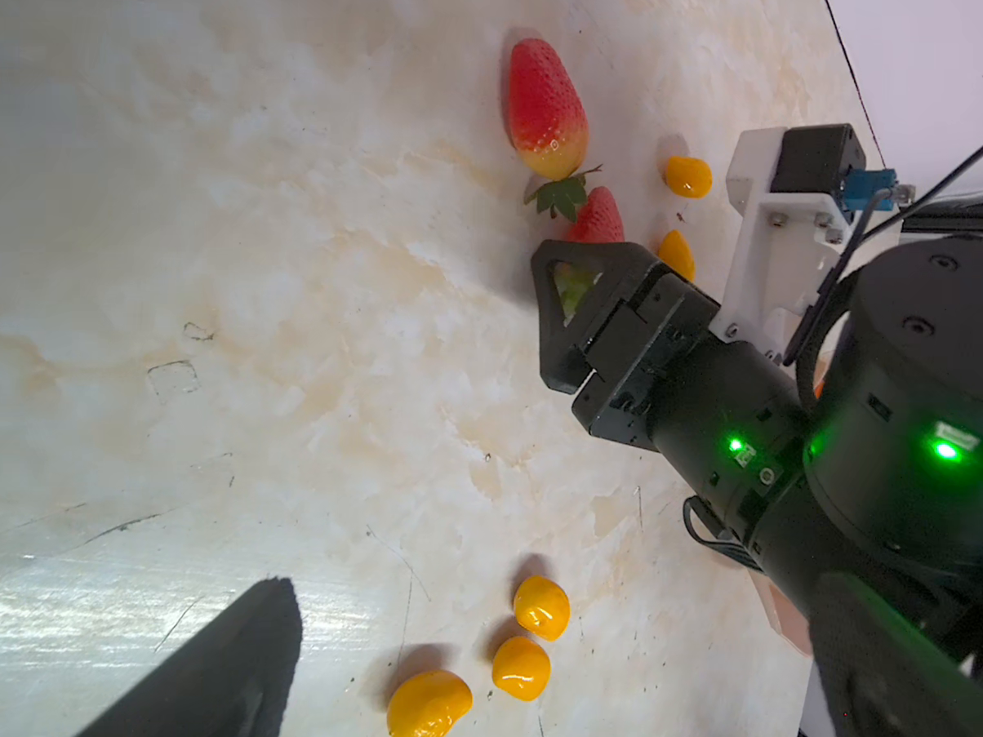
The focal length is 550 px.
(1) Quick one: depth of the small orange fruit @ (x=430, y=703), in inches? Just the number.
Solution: 9.3
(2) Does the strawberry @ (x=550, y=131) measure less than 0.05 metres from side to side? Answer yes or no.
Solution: Yes.
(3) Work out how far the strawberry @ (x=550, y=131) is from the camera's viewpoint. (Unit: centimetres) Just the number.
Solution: 24.4
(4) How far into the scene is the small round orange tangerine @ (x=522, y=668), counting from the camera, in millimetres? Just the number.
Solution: 280
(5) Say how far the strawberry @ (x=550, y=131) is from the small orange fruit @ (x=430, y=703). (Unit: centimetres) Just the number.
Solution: 23.9
